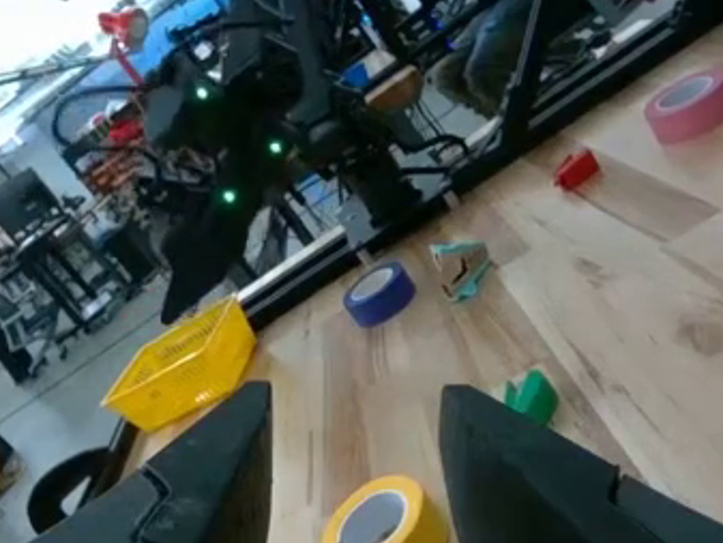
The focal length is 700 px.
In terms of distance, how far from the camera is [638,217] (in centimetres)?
49.9

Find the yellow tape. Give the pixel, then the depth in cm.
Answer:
(380, 537), 33.9 cm

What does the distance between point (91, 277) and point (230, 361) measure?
154.44 inches

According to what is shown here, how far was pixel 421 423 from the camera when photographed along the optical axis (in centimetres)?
44.3

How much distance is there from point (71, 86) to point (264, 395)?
4639mm

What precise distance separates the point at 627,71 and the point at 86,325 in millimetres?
4088

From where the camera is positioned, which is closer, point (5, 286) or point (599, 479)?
point (599, 479)

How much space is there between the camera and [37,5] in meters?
4.066

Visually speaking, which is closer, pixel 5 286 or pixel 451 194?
pixel 451 194

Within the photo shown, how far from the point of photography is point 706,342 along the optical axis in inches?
14.16

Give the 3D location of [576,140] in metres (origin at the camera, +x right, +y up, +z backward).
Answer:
(0.201, 0.123, -0.682)

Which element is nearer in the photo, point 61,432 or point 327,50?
point 327,50

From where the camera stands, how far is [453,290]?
56.4cm

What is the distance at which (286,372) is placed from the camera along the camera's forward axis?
0.637 metres

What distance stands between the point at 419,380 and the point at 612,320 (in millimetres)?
136

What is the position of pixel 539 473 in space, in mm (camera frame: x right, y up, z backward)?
(19, -22, -76)

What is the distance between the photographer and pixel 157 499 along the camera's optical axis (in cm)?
6.7

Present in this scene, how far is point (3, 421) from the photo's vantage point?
3907 millimetres
